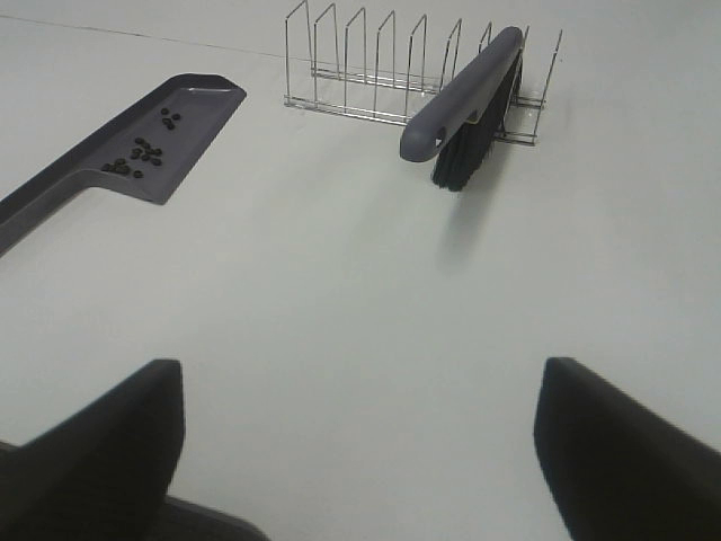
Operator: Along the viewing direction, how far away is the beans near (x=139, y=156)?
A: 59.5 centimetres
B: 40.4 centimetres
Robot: A
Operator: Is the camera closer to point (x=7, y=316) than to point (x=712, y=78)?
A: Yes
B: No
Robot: A
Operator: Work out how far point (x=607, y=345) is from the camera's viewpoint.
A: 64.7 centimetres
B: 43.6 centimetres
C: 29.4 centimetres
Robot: B
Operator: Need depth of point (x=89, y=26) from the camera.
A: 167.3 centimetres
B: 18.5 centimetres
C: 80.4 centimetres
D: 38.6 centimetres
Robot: C
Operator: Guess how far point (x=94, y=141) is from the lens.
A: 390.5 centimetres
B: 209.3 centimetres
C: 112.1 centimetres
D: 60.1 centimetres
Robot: D
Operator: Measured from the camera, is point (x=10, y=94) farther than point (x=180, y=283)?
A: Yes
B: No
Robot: A
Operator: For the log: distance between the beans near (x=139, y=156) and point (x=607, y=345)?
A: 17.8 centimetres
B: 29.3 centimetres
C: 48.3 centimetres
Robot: C
